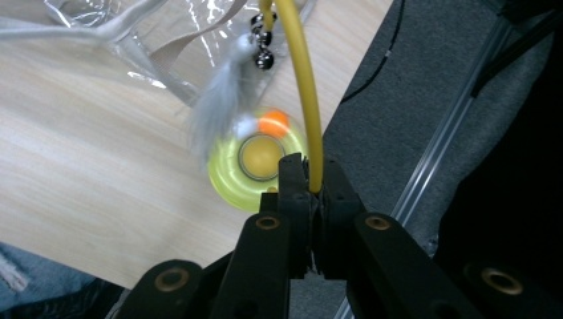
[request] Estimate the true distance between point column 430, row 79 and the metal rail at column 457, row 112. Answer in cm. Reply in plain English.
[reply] Straight-line distance, point column 430, row 79 to the metal rail at column 457, row 112: 18.7 centimetres.
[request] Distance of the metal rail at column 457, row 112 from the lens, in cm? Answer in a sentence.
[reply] In this image, the depth of the metal rail at column 457, row 112 is roughly 119.5 centimetres.
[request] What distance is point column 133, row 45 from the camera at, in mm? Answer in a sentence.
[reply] Along the camera's viewing axis, point column 133, row 45 is 177 millimetres out.
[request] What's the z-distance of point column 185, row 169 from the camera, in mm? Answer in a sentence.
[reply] From the lens, point column 185, row 169 is about 362 millimetres away.
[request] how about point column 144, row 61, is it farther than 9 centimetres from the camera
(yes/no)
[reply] Yes
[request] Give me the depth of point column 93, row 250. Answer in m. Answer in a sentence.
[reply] Point column 93, row 250 is at a depth of 0.348 metres.
